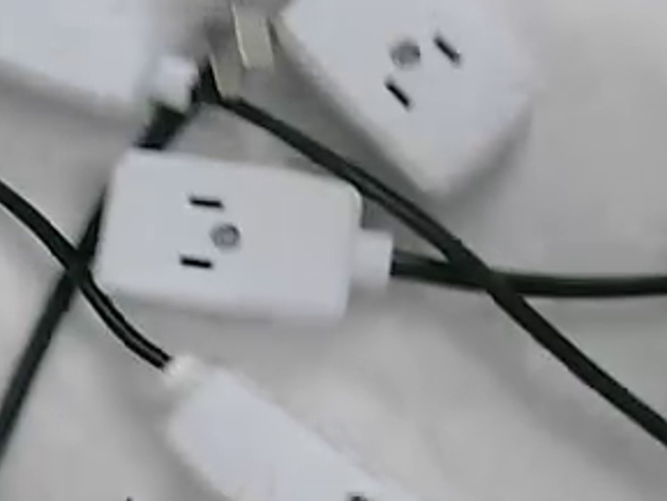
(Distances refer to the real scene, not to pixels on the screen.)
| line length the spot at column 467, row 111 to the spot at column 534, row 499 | 7.3 cm |
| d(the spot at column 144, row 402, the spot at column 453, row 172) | 7.2 cm |
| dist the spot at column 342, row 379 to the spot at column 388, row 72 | 5.7 cm |
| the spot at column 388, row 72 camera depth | 18.4 cm |
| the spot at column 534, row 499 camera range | 20.1 cm |
